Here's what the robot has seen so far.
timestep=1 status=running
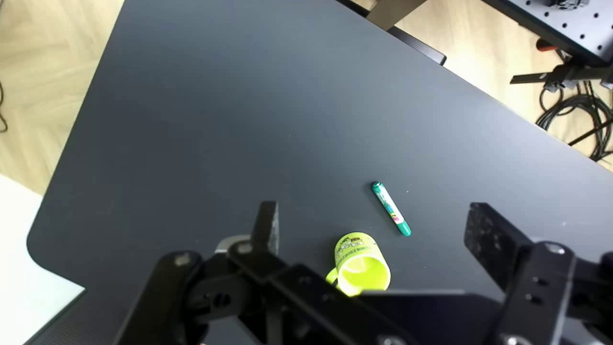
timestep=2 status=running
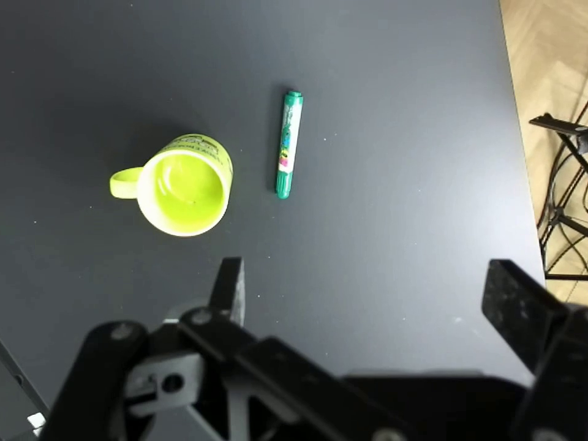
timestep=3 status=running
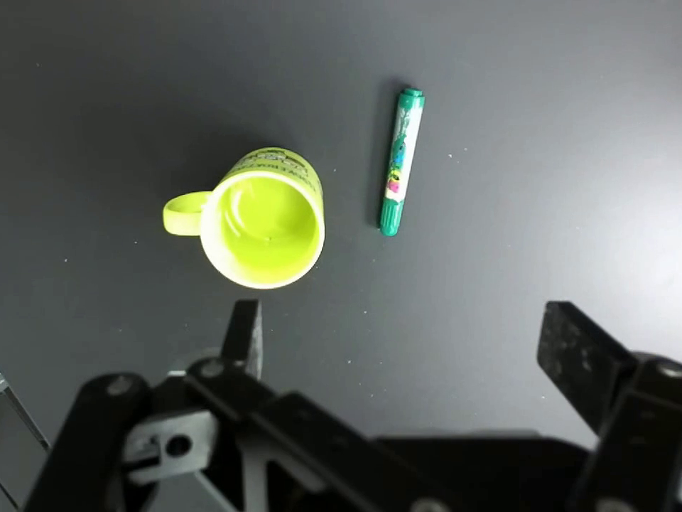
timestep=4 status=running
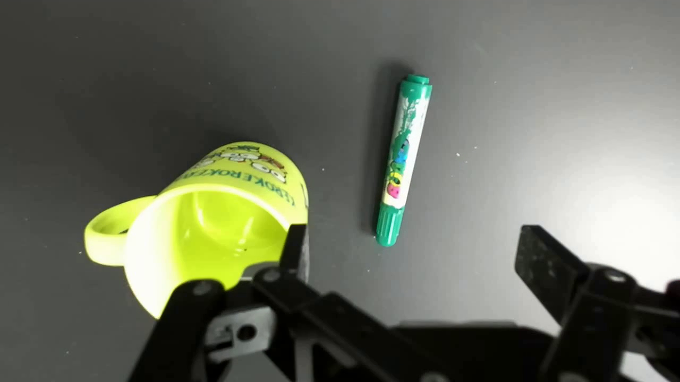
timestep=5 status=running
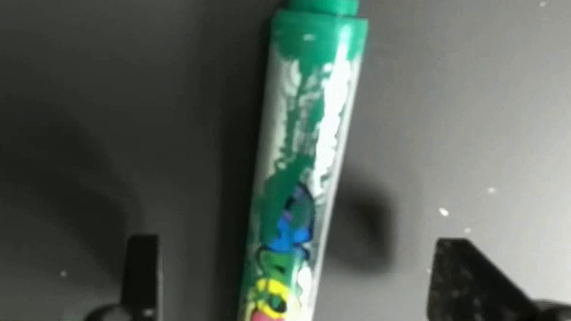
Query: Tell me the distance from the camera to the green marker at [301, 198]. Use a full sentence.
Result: The green marker at [301, 198] lies at roughly 0.152m from the camera.
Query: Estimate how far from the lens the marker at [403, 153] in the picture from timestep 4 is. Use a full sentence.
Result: Relative to the camera, the marker at [403, 153] in the picture from timestep 4 sits at a depth of 0.253m.
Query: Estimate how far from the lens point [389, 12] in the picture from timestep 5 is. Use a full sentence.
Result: The distance from the camera to point [389, 12] in the picture from timestep 5 comes out to 0.167m.
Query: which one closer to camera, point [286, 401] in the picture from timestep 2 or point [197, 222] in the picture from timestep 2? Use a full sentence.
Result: Comparing point [286, 401] in the picture from timestep 2 with point [197, 222] in the picture from timestep 2, the nearer to the camera is point [286, 401] in the picture from timestep 2.
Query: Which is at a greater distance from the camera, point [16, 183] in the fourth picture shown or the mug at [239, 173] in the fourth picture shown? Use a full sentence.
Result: Comparing the mug at [239, 173] in the fourth picture shown and point [16, 183] in the fourth picture shown, the more distant object is point [16, 183] in the fourth picture shown.
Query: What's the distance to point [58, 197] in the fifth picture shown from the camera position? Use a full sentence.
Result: Relative to the camera, point [58, 197] in the fifth picture shown sits at a depth of 0.159m.
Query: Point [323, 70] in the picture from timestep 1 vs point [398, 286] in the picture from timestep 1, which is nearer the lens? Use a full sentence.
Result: Point [323, 70] in the picture from timestep 1 and point [398, 286] in the picture from timestep 1 differ in depth, and the closer of them is point [323, 70] in the picture from timestep 1.
